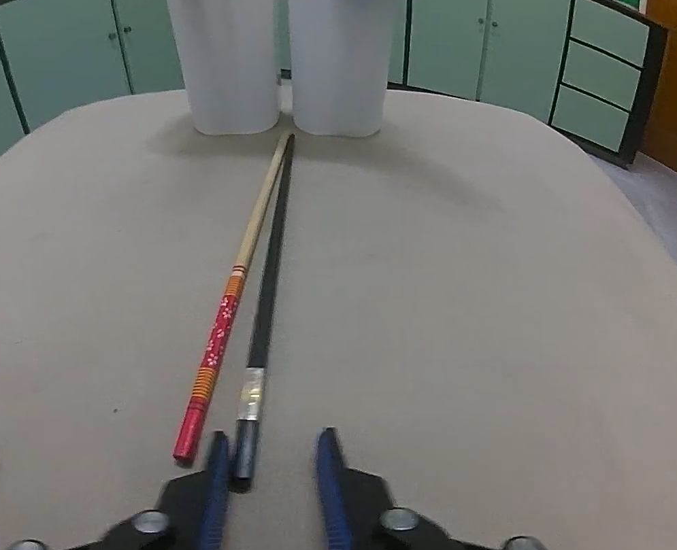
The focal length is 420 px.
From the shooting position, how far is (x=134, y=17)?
1.31 meters

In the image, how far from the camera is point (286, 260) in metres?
0.18

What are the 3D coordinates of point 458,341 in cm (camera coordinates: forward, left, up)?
(15.5, -4.7, -2.4)

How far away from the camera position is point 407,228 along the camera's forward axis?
208 millimetres

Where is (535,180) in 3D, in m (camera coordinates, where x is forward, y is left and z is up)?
(0.266, -0.139, 0.069)

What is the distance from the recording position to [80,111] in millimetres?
375

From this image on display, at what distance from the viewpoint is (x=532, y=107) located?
1.72m

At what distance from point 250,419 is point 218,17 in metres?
0.23

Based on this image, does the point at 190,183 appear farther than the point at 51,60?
No

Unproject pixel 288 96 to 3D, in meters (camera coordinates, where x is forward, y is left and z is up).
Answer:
(0.322, 0.036, 0.149)

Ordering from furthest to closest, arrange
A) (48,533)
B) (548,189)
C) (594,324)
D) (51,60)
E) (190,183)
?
(51,60) → (548,189) → (190,183) → (594,324) → (48,533)

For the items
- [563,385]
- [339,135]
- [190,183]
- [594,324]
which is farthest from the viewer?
[339,135]

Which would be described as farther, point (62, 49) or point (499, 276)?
point (62, 49)

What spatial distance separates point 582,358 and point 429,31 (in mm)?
1969

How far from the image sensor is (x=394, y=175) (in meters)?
0.25

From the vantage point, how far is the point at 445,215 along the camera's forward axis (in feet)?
0.72

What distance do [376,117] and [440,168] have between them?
0.06 meters

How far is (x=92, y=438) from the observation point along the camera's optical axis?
0.373 feet

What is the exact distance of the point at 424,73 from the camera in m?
1.84

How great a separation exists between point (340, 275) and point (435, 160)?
136 mm

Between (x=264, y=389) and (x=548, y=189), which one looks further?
(x=548, y=189)

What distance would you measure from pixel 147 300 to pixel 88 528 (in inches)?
3.83

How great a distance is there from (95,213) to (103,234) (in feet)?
0.09
